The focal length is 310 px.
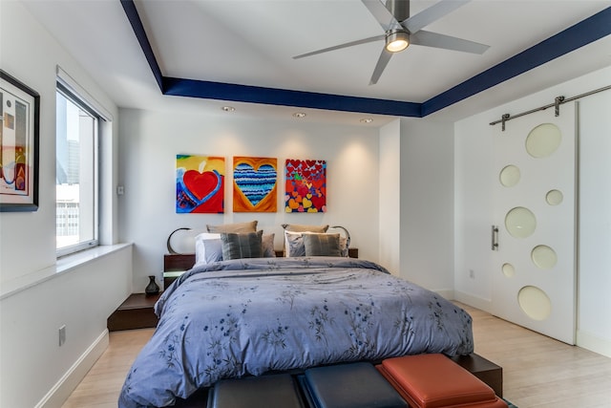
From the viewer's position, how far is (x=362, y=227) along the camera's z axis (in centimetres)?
443

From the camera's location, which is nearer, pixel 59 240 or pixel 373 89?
pixel 59 240

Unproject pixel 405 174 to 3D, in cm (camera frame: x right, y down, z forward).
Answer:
(134, -40, 413)

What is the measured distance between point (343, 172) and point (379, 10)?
2722mm

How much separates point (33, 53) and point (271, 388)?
95.7 inches

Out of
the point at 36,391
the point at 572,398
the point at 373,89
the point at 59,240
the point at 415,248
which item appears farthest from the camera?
the point at 415,248

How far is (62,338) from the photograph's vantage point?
2059 mm

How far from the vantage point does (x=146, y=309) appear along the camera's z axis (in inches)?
126

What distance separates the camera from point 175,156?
3.85 meters

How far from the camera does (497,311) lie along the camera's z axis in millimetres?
3646

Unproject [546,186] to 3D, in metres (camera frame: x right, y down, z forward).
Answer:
(2.45, -0.17, 3.13)

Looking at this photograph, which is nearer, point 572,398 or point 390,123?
point 572,398

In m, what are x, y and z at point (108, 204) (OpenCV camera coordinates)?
(-2.20, 0.01, 3.43)

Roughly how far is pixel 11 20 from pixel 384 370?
2875 millimetres

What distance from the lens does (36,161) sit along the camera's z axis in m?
1.94

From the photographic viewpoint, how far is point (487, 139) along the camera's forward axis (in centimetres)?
384

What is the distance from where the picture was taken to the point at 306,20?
2266 mm

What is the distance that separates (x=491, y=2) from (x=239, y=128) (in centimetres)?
292

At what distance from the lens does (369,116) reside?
3928 millimetres

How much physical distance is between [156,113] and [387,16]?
121 inches

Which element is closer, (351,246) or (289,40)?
(289,40)

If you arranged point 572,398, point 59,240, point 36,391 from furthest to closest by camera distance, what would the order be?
point 59,240
point 572,398
point 36,391

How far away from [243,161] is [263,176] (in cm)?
32
